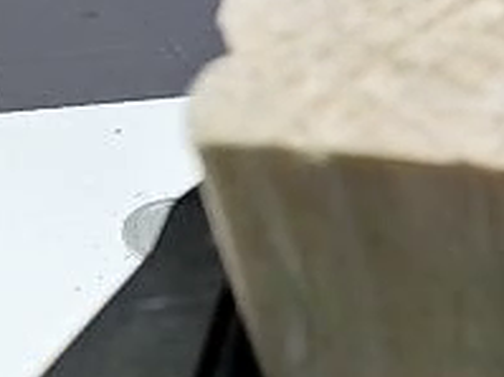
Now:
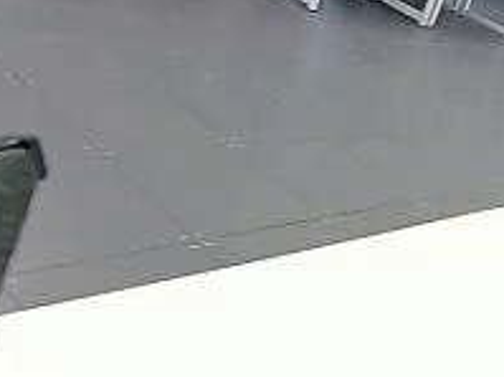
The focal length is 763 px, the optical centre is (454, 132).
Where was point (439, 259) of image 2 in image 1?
out of view
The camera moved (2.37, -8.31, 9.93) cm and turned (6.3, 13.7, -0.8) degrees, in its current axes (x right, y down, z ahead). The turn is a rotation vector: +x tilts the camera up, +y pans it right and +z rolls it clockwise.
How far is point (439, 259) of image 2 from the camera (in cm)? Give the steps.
Match in image 1: out of view, so can't triangulate
Depth ≈ 72.6 cm
